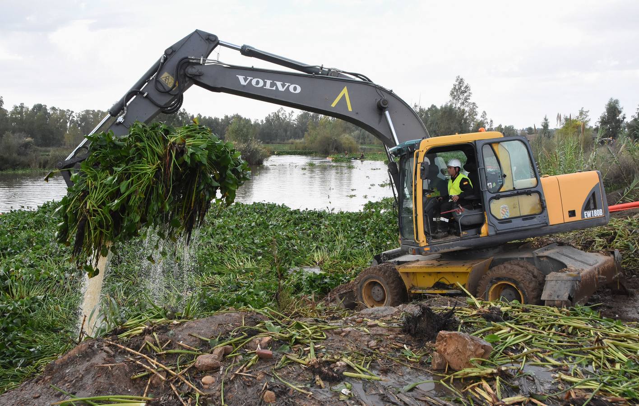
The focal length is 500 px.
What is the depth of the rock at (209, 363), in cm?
378.3
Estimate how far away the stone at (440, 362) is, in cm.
389.1
